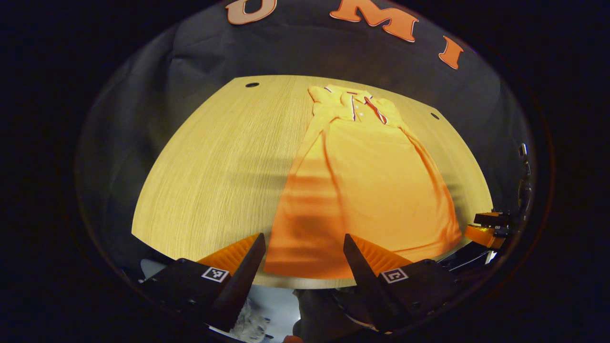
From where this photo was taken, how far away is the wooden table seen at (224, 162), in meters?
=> 0.265 meters
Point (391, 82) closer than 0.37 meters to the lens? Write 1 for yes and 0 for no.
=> 0
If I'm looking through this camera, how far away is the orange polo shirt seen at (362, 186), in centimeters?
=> 25.1 centimeters
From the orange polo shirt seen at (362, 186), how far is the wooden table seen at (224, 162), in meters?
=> 0.261 meters
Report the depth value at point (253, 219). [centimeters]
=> 20.7 centimeters
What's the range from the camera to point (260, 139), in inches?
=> 12.0 inches
